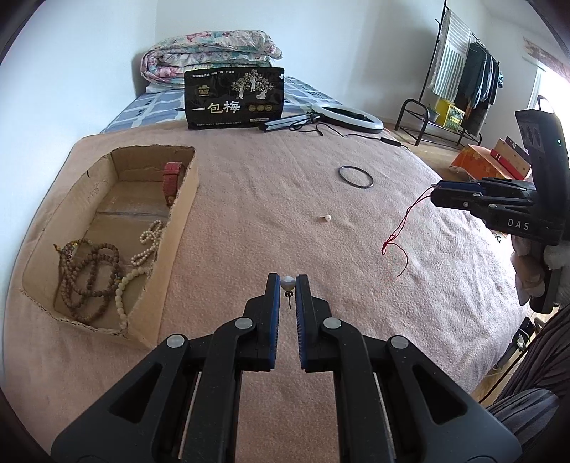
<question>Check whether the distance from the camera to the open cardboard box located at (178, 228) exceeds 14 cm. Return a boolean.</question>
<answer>True</answer>
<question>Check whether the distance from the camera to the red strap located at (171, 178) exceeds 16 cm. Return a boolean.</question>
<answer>True</answer>
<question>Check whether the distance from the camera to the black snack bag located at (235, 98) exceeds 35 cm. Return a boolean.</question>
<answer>True</answer>
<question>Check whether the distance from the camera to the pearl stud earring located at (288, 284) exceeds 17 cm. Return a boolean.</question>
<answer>False</answer>
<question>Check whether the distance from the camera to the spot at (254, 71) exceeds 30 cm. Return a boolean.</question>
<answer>True</answer>
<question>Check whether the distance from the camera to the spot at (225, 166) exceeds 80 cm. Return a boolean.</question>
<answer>False</answer>
